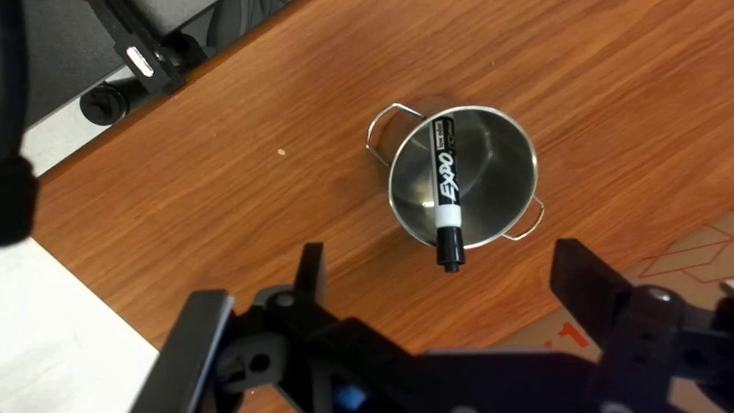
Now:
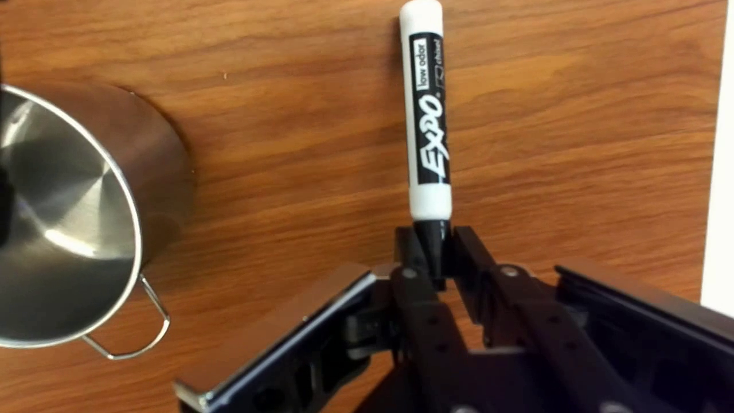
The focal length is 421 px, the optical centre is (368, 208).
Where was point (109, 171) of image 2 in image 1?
hidden
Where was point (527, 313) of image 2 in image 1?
on the gripper
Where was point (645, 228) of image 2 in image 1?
out of view
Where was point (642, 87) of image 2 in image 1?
out of view
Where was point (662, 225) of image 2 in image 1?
out of view
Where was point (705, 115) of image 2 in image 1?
out of view
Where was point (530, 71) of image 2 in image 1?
out of view
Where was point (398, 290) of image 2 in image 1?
on the gripper
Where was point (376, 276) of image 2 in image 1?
on the gripper
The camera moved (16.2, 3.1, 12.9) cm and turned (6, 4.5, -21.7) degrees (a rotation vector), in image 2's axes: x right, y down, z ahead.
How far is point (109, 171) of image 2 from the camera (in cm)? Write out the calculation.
In image 1: hidden, so can't triangulate
Estimated depth ≈ 21.2 cm
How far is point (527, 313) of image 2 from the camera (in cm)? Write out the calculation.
In image 1: it moves with the camera, so can't triangulate
Estimated depth ≈ 10.2 cm
